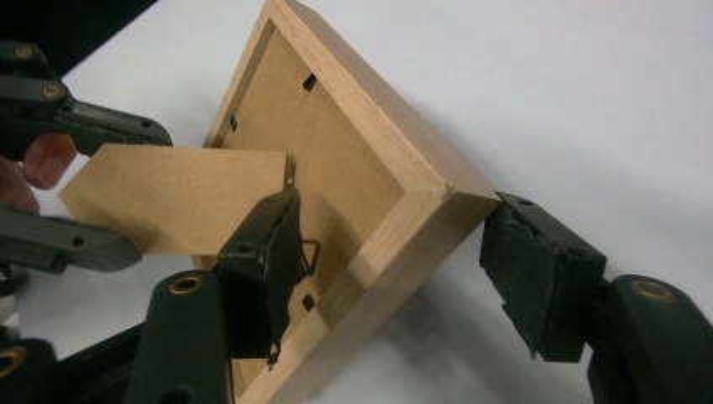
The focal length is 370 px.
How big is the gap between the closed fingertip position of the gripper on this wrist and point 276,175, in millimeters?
38

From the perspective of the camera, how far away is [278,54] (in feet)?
0.452

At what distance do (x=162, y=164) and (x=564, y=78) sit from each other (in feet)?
0.596

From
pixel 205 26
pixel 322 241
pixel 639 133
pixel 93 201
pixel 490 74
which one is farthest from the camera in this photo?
pixel 205 26

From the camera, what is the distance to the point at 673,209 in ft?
0.440

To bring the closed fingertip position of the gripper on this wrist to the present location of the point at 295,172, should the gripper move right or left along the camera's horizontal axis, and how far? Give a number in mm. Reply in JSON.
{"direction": "left", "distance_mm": 29}

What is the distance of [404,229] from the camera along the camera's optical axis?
8.1 centimetres

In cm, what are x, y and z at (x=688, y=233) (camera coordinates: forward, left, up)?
(12.9, -11.8, -1.1)

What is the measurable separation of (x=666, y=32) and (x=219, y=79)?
0.275m

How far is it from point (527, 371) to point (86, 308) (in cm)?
23.8

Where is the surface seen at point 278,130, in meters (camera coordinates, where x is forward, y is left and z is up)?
(0.132, 0.028, 0.026)

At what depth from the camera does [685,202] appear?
0.439 feet

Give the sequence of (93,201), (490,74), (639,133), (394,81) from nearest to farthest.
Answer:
(93,201)
(639,133)
(490,74)
(394,81)

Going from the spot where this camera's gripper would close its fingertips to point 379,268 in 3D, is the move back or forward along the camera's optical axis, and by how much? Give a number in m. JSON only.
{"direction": "back", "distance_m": 0.028}

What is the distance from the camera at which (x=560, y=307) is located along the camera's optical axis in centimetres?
6.2

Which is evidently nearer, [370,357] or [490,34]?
[370,357]

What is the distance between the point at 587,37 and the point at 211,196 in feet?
0.632

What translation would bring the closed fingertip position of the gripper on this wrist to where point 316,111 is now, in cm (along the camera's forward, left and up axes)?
(0.3, 2.1, 3.5)

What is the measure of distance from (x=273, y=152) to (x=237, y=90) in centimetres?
5.0

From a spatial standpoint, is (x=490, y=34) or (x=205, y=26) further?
(x=205, y=26)

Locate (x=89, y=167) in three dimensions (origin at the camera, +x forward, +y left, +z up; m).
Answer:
(0.131, 0.096, 0.012)

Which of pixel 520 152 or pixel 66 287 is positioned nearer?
pixel 520 152

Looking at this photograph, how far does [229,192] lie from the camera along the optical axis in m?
0.123

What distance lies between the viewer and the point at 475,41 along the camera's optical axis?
0.680ft

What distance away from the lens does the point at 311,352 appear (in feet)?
0.324

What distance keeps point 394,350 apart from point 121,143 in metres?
0.131

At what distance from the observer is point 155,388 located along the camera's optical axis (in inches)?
1.77
